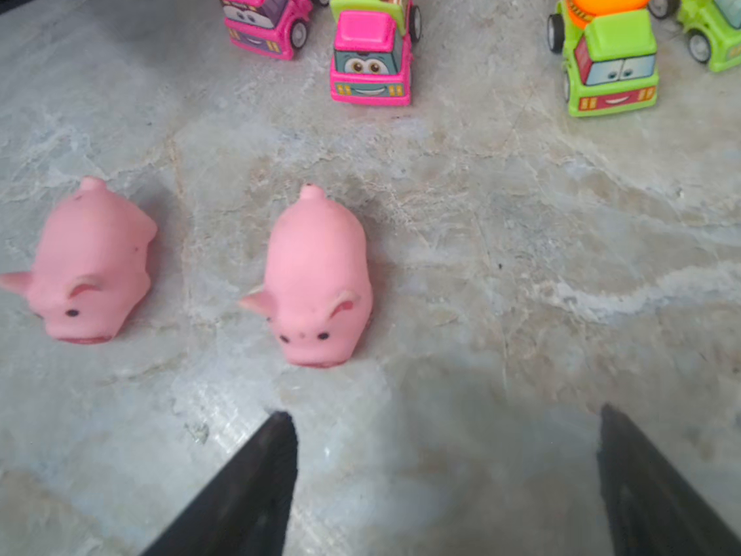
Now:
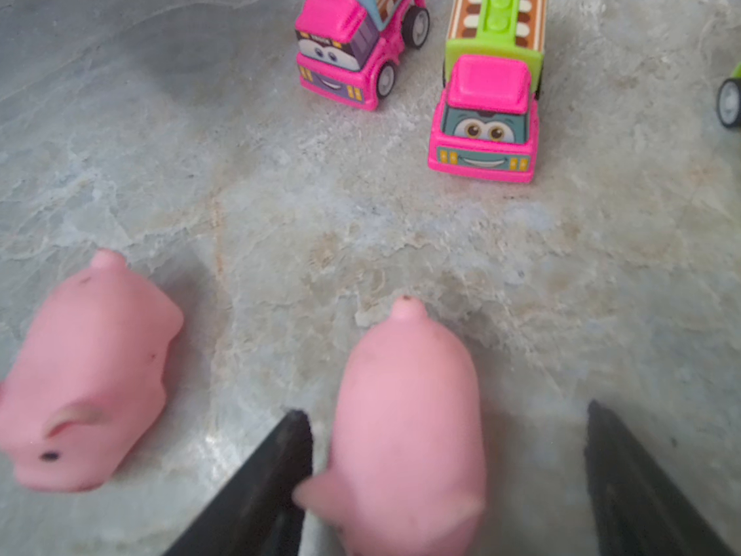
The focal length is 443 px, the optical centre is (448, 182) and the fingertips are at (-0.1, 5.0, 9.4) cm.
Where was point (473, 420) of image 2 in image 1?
[358, 255]
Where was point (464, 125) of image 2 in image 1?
[350, 63]
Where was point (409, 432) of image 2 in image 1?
[310, 262]
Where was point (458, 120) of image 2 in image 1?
[345, 60]
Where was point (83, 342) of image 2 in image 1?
[83, 238]
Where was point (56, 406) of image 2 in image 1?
[71, 278]
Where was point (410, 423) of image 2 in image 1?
[311, 257]
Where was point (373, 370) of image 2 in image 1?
[287, 231]
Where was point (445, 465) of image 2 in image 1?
[335, 279]
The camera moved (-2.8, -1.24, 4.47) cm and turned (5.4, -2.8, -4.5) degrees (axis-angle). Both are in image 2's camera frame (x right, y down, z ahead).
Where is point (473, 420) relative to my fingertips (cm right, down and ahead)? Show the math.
In image 1: (358, 255)
Lens distortion: small
Without the rotation = (358, 255) rotated by (-5.4, 2.8, 4.5) degrees = (372, 291)
Parallax in y = 291 − 420 = -129 px
Pixels from centre = 291 − 182 = 109 px
Depth = (focal length × move down − pixels from centre × move ahead) / parallax = (443 × (-1.24) − 109 × 4.47) / (-129) = (-549.32 − 487.23) / (-129) = -1036.55 / (-129) = 8.0 cm
Right of the camera ≈ 0.5 cm
Down from the camera ≈ 4.1 cm
Offset = (right, down, depth) − fingertips = (0.5, 4.1, 8.0) − (-0.1, 5.0, 9.4) = (0.6, -0.9, -1.4) cm
Is that point where the fingertips would close? maybe
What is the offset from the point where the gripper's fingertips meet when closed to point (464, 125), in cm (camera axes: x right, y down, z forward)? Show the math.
In image 1: (350, 63)
Lens distortion: small
Without the rotation = (350, 63) rotated by (-5.4, 2.8, 4.5) degrees = (382, 101)
Parallax in x = 382 − 464 = -82 px
Pixels from centre = 382 − 448 = -66 px
Depth = (focal length × move right − pixels from centre × move ahead) / parallax = (443 × (-2.8) − (-66) × 4.47) / (-82) = (-1240.4 − (-295.02)) / (-82) = -945.38 / (-82) = 11.5 cm
Right of the camera = (x − centre x) × depth / focal length = (464 − 448) × 11.5 / 443 = 0.4 cm
Down from the camera = (y − centre y) × depth / focal length = (125 − 182) × 11.5 / 443 = -1.5 cm
Offset = (right, down, depth) − fingertips = (0.4, -1.5, 11.5) − (-0.1, 5.0, 9.4) = (0.5, -6.5, 2.1) cm
Is that point where the fingertips would close? no
